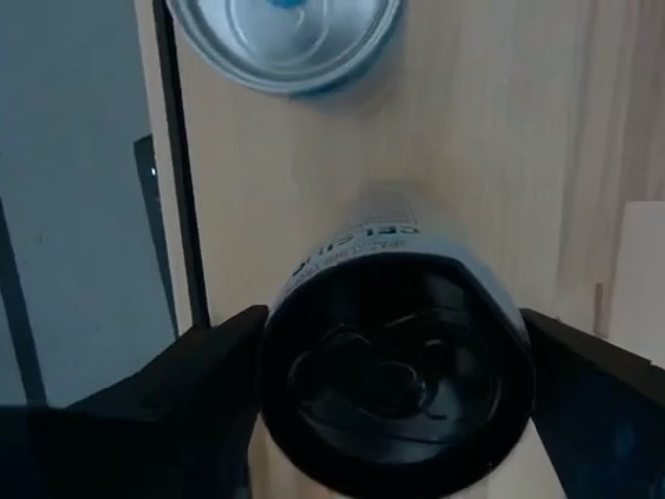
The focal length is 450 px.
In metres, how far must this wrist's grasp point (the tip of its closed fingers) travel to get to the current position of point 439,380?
0.024

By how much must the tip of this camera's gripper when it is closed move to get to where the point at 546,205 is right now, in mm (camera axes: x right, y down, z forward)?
(90, -42, 109)

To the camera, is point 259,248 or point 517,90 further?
point 259,248

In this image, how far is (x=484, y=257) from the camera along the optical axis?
228 millimetres

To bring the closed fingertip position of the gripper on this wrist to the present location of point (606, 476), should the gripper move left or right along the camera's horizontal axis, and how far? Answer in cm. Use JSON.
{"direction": "right", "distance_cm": 2.8}

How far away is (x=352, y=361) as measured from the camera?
8.6 centimetres

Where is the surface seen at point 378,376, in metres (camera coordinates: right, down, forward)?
(0.009, 0.024, 0.086)

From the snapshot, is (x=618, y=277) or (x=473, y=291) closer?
(x=473, y=291)

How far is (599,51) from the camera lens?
0.777ft

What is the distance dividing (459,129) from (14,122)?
1.391 meters

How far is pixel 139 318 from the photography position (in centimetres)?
130.5

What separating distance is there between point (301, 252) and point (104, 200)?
117.0 cm

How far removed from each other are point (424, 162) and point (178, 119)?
143 mm

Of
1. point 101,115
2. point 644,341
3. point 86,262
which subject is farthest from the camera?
point 86,262

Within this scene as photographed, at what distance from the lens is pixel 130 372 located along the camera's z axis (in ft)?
4.428

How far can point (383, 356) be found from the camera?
0.085 meters

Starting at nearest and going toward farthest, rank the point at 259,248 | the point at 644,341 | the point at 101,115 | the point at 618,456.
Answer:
1. the point at 618,456
2. the point at 259,248
3. the point at 644,341
4. the point at 101,115

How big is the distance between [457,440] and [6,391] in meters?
1.751

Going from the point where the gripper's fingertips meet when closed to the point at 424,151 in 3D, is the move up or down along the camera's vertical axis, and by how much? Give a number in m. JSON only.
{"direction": "up", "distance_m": 0.069}

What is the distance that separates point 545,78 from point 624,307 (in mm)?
155

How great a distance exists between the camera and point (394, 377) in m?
0.085

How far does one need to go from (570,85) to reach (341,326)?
0.185 metres

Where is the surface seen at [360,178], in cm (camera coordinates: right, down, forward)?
(1.5, -3.6, 23.0)

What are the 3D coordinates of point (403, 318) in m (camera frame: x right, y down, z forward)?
(0.014, 0.013, 0.085)

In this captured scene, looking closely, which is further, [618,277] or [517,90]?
[618,277]

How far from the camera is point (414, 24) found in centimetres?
20.9

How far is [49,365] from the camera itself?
1.391 meters
